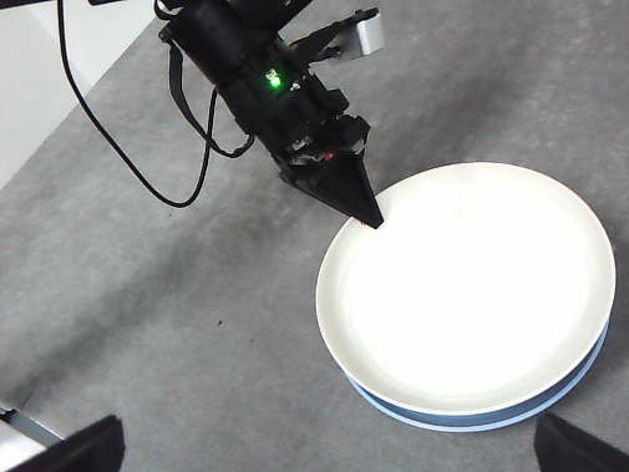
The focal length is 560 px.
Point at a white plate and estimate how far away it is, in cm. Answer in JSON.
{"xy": [461, 308], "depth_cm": 41.8}
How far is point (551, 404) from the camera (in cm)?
36.2
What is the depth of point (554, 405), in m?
0.372
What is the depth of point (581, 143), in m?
0.483
